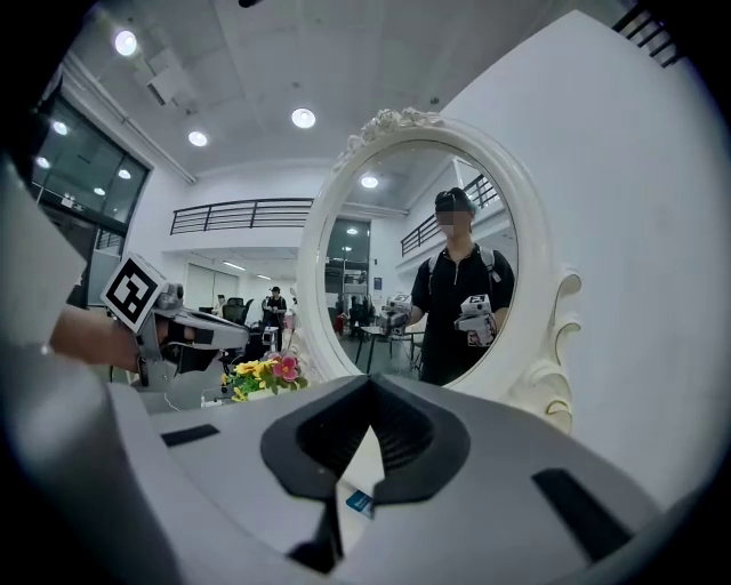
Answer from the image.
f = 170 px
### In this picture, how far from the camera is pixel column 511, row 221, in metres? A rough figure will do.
about 0.22 m

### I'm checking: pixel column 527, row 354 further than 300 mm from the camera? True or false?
false

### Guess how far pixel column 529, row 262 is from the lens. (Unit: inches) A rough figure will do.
about 7 in

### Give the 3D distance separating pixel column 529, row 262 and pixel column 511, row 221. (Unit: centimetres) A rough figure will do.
about 8 cm

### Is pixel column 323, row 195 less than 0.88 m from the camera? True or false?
true

